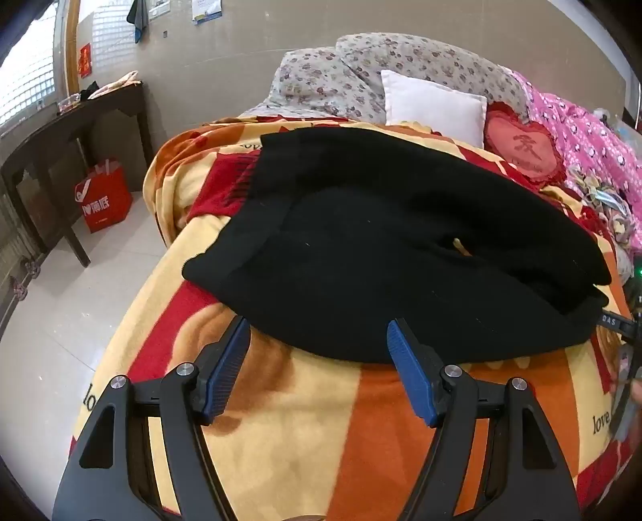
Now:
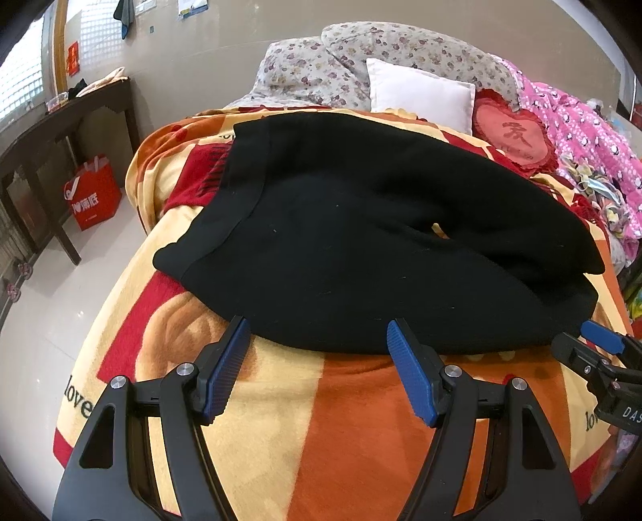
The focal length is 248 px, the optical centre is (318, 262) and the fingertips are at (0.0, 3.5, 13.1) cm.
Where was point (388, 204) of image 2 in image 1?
[413, 221]
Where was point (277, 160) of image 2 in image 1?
[306, 174]
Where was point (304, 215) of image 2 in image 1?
[336, 230]
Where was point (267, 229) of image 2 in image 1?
[299, 242]
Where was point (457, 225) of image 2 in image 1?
[479, 242]
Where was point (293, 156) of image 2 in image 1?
[321, 170]
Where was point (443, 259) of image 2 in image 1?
[466, 275]
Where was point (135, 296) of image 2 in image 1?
[163, 305]
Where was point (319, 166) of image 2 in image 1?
[347, 181]
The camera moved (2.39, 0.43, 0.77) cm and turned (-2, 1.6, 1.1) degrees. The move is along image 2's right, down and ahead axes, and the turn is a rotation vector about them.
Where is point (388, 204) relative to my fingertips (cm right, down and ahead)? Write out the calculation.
Same point in image 1: (413, 221)
Lens distortion: too large to triangulate
Estimated depth ≈ 25.2 cm
Right of the camera ≈ 7.5 cm
Down from the camera ≈ -6.1 cm
From the fingertips = (right, down, depth) - fingertips = (7.5, -6.1, 25.2) - (0.0, 3.5, 13.1) = (7.5, -9.6, 12.1) cm
Is that point where the fingertips would close? no
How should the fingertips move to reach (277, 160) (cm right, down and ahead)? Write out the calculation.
Same point in image 1: (306, 174)
Lens distortion: too large to triangulate
Estimated depth ≈ 28.1 cm
Right of the camera ≈ -5.0 cm
Down from the camera ≈ -12.4 cm
From the fingertips = (right, down, depth) - fingertips = (-5.0, -12.4, 28.1) - (0.0, 3.5, 13.1) = (-5.0, -15.9, 15.0) cm
Is that point where the fingertips would close? no
